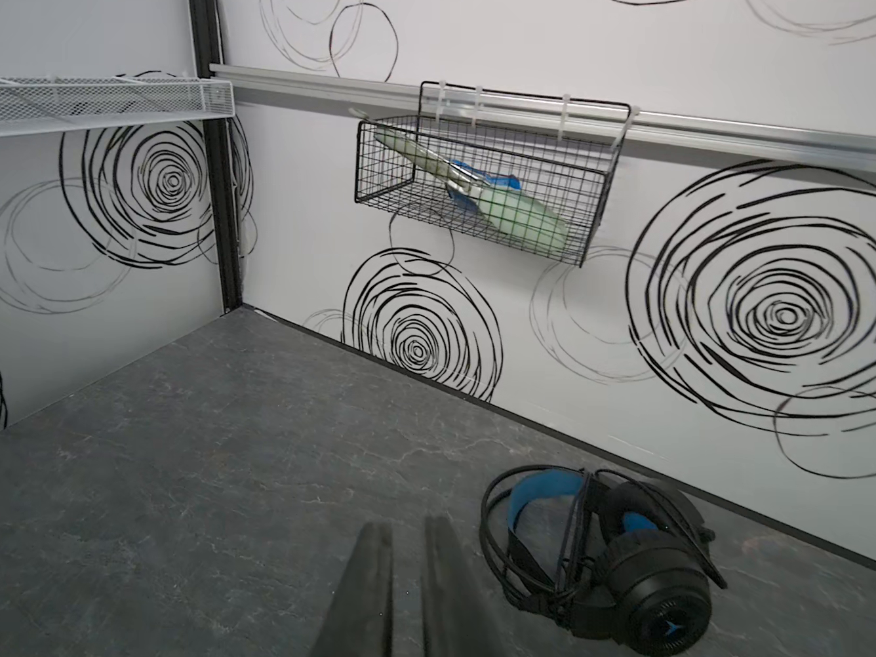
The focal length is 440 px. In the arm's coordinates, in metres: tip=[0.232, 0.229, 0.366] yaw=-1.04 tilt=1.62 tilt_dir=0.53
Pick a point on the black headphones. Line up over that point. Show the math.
Black headphones: pixel (635, 595)
Spot straight below the gripper: below the picture
Offset right in the picture ≈ 0.217 m
Offset up in the picture ≈ 0.176 m
Picture right, in the arm's axes = (cos(yaw), sin(yaw)) = (cos(-1.04), sin(-1.04)) = (0.506, -0.862)
Picture up, in the arm's axes = (-sin(yaw), cos(yaw)) = (0.862, 0.506)
Move = offset right × picture right + offset up × picture up = 0.217 × (0.506, -0.862) + 0.176 × (0.862, 0.506) = (0.262, -0.098) m
Goal = tip + move = (0.232, 0.229) + (0.262, -0.098) = (0.494, 0.131) m
Length of the move = √(0.262² + (-0.098)²) = 0.280 m
Lined up already (within 0.02 m)? 0.280 ≥ 0.02, so no
